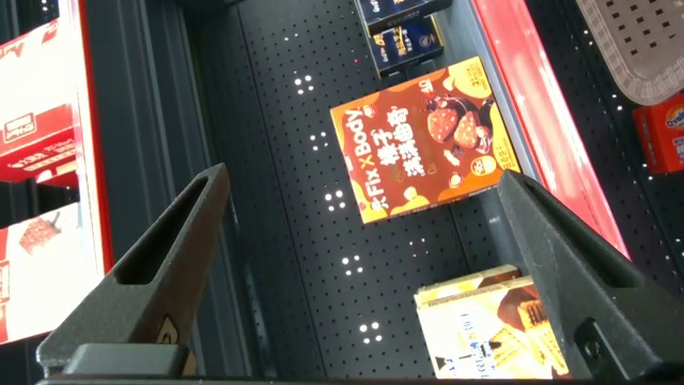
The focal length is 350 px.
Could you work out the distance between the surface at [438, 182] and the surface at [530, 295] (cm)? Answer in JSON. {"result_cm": 14.5}
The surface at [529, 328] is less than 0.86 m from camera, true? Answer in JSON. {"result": true}
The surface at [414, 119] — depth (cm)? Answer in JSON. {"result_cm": 37.6}
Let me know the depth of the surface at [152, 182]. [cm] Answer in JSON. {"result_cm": 51.3}
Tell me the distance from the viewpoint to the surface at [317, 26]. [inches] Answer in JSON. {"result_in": 25.6}
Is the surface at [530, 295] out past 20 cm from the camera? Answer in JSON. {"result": true}
